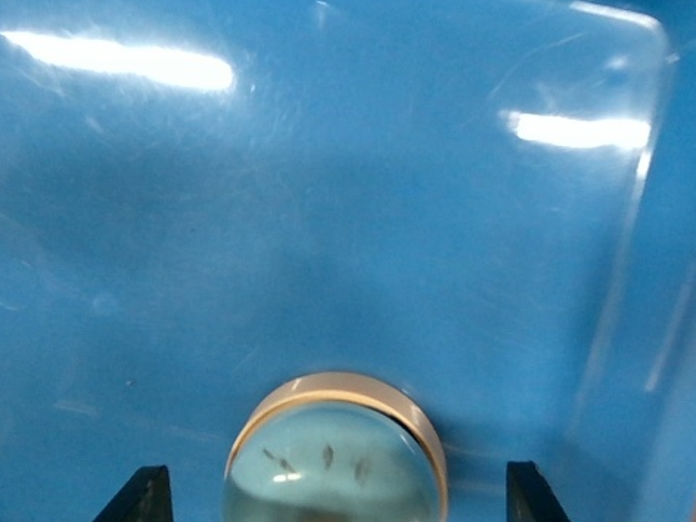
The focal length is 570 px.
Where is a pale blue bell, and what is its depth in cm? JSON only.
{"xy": [333, 493], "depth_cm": 13.9}
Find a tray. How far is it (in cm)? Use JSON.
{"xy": [344, 205], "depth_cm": 15.9}
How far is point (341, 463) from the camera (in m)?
0.140
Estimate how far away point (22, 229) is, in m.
0.169
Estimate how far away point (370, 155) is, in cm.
15.6
